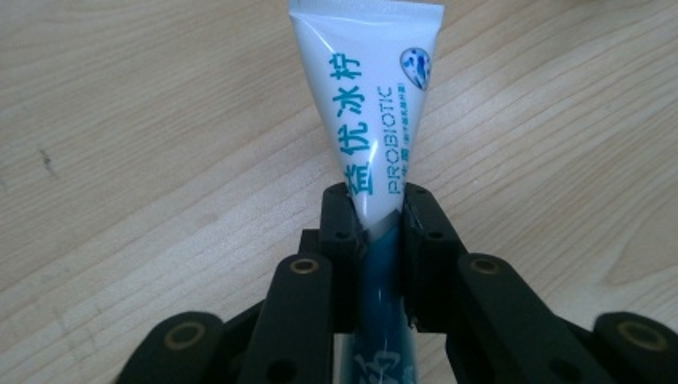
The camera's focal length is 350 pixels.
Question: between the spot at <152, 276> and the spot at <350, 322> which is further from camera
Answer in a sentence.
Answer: Of the spot at <152, 276> and the spot at <350, 322>, the one with the larger depth is the spot at <152, 276>.

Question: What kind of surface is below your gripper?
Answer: A light wood-grain surface

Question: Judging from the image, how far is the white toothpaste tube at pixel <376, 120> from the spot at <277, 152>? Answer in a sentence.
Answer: The distance separating the white toothpaste tube at pixel <376, 120> and the spot at <277, 152> is roughly 7.6 cm.

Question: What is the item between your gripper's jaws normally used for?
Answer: It looks like a toothpaste tube, which is normally used for brushing teeth.

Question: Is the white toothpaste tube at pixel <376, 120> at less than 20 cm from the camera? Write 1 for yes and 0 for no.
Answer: 1

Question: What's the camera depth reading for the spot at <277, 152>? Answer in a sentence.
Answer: In camera coordinates, the spot at <277, 152> has a depth of 15.2 cm.

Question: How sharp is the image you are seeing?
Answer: Slightly soft and grainy

